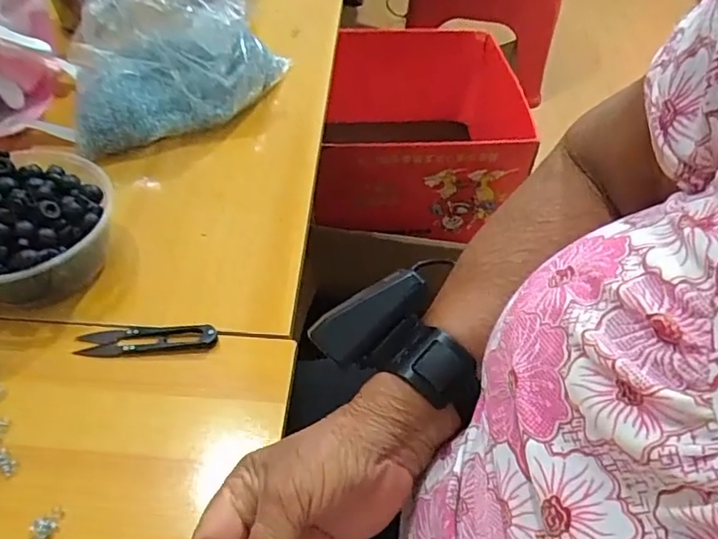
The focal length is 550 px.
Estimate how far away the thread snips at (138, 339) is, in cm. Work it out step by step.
Edge pixels: (79, 348), (219, 337)
Actual size ~ 10.5 cm
Size in the image = sqrt((219 - 79)**2 + (348 - 337)**2) = 140 px
Distance = focal length * actual size / size in the image = 550 * 10.5 / 140 = 41.2 cm
